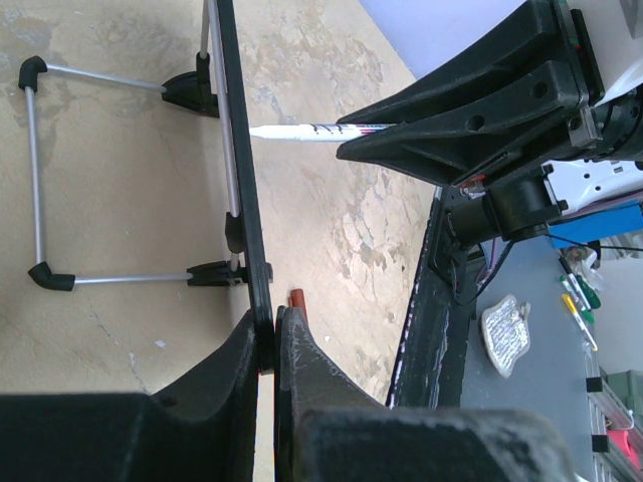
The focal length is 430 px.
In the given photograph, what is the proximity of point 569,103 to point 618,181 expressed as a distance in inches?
14.33

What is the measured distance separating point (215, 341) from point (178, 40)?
0.894 feet

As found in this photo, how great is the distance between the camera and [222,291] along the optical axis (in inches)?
13.34

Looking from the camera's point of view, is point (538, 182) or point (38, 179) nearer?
point (38, 179)

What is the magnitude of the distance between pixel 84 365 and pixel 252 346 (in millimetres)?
202

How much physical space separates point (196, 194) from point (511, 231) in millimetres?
395

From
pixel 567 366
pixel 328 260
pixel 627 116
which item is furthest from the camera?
pixel 567 366

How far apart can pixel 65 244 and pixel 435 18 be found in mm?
672

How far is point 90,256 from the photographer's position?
0.274 m

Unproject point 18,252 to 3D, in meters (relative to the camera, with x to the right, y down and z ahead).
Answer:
(-0.180, 0.007, 0.245)

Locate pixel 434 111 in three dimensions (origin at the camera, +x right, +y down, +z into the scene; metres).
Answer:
(0.066, -0.076, 0.257)

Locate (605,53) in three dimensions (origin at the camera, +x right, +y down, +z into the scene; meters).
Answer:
(0.129, -0.085, 0.203)

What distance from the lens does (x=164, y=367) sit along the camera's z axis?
286mm

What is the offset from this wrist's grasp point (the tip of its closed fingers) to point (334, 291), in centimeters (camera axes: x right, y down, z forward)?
(2.7, 2.4, 28.4)

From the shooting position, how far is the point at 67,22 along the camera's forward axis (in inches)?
12.36

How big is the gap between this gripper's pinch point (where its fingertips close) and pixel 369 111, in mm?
156

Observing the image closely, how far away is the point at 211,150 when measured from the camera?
0.376 m

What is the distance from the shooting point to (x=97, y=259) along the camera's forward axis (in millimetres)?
277

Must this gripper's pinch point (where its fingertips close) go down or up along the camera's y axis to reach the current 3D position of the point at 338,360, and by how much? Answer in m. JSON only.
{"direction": "down", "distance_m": 0.086}

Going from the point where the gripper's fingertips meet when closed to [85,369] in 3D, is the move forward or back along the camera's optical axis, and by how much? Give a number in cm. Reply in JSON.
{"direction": "forward", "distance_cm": 10.4}

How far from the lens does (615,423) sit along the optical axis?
860 mm

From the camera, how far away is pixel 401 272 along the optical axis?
20.82 inches

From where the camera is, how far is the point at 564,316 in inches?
34.75

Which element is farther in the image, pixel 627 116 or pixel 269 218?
pixel 269 218

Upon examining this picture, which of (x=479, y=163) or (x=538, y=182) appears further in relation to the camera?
(x=538, y=182)

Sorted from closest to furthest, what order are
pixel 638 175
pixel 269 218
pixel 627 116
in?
pixel 627 116 < pixel 269 218 < pixel 638 175

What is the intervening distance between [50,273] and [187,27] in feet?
0.887
